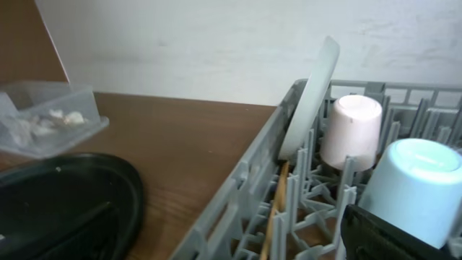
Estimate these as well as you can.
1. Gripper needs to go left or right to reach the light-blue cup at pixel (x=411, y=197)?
right
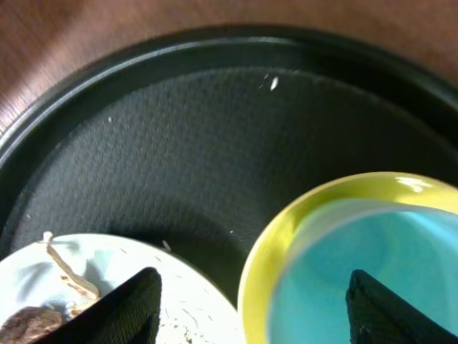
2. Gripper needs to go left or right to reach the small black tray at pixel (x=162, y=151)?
left
